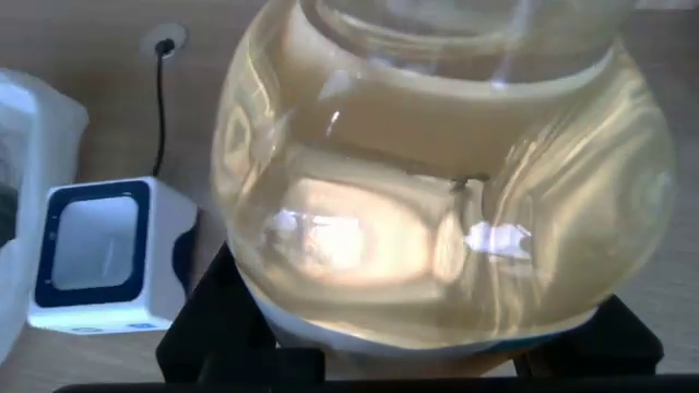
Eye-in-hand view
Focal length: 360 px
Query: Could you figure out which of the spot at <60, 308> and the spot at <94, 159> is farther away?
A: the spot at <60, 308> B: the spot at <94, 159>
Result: B
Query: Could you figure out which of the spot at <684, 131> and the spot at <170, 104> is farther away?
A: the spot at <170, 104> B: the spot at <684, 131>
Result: A
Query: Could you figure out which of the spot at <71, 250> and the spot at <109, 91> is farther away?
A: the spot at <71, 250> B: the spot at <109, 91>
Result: B
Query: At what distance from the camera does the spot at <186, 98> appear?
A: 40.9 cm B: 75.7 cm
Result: A
